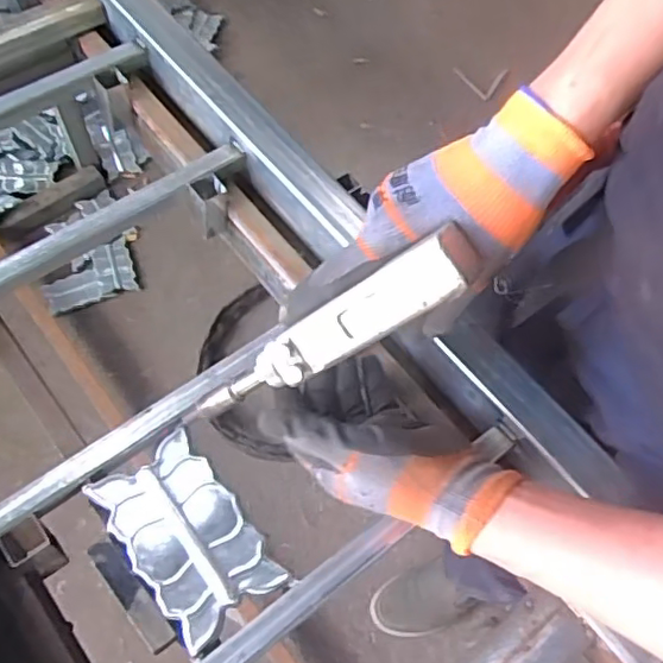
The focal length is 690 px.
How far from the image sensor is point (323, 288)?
411mm

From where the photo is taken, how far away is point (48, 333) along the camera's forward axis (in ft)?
4.842

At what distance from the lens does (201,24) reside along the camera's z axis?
1.940 m

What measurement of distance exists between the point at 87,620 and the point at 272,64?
1.436 metres

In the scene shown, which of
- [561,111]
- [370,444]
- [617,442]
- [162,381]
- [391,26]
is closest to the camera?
[561,111]

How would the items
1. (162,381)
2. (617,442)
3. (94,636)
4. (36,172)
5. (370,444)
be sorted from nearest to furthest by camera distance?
1. (370,444)
2. (617,442)
3. (94,636)
4. (162,381)
5. (36,172)

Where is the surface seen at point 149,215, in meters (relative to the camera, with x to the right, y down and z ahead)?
(-0.160, -0.102, 0.605)

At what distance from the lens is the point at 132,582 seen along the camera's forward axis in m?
0.462

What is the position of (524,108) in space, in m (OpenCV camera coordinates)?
(0.108, -0.125, 0.387)

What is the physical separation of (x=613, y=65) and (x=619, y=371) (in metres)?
0.200

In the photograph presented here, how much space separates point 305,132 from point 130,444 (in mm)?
1430

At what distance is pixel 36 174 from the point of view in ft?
5.522

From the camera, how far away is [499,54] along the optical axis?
1954 millimetres

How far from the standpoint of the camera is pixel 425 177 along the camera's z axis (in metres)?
0.396

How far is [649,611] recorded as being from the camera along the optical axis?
34.5 cm

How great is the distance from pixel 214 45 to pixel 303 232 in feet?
4.886

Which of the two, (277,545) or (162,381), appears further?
(162,381)

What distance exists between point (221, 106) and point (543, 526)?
0.460 m

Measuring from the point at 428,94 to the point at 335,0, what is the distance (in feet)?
1.454

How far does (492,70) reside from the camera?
75.56 inches

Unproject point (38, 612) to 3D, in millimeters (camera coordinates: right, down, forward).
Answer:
(-198, 190, 466)

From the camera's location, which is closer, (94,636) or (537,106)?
(537,106)

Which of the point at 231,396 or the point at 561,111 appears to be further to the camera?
the point at 231,396
